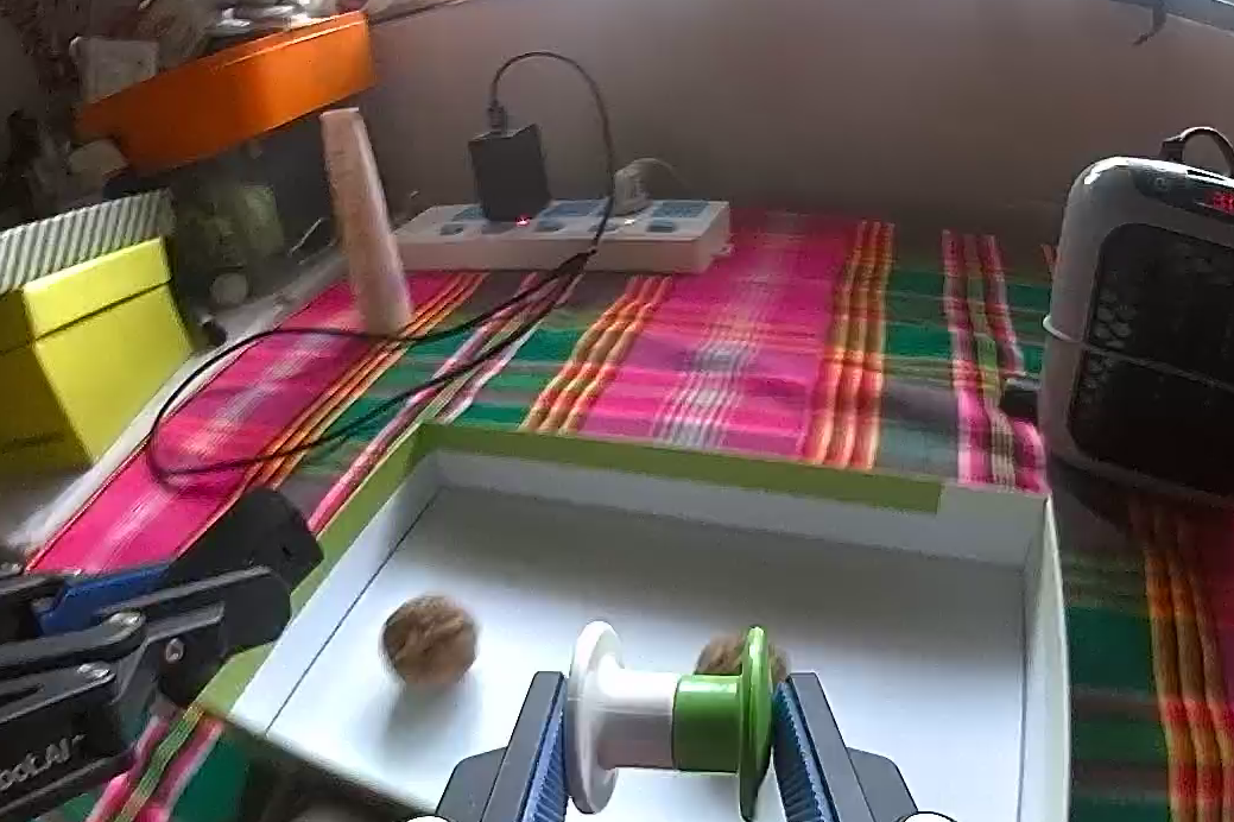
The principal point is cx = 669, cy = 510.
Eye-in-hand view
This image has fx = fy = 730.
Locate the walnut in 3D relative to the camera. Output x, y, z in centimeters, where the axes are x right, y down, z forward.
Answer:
(-7.2, 4.0, 21.3)
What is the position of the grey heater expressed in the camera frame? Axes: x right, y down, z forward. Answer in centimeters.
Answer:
(18.7, -6.4, 20.7)
